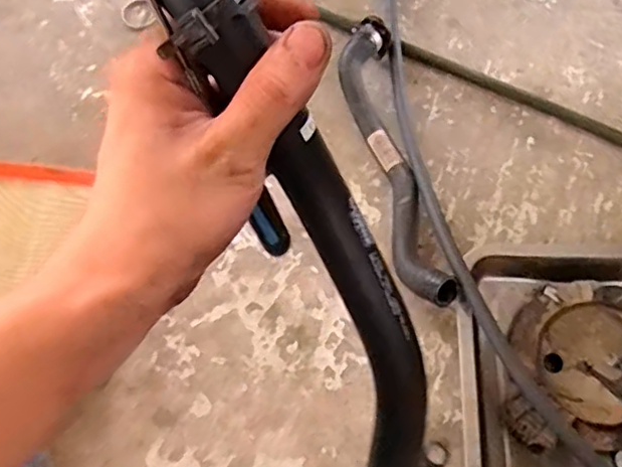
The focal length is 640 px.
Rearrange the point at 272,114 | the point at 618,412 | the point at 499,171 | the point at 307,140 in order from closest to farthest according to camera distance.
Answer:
the point at 272,114 → the point at 307,140 → the point at 618,412 → the point at 499,171

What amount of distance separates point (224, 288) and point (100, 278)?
454 mm

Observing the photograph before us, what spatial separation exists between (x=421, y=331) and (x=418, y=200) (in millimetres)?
140

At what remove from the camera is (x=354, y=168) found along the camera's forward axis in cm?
73.8

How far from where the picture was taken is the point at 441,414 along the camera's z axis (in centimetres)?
62.5

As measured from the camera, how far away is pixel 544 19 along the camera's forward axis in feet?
2.71

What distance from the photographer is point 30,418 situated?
231 millimetres

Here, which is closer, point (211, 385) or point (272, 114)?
point (272, 114)

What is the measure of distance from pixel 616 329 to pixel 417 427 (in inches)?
16.06

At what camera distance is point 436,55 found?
0.80 metres

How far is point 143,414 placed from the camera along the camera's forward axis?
2.064ft

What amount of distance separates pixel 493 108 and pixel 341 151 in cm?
19.9

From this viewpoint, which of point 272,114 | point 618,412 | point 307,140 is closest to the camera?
point 272,114

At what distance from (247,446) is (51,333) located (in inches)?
16.87

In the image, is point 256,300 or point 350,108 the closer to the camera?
point 256,300

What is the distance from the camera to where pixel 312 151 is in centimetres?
25.8

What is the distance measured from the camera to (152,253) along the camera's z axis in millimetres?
228

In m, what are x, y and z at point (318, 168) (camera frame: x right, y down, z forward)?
(0.003, -0.027, 0.262)

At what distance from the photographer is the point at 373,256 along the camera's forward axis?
28.0cm

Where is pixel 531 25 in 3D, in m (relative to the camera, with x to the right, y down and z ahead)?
(0.286, -0.270, 0.823)

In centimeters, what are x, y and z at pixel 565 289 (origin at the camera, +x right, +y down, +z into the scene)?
(25.8, 5.7, 64.4)

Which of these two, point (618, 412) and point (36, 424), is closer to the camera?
point (36, 424)

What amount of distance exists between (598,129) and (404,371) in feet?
1.90
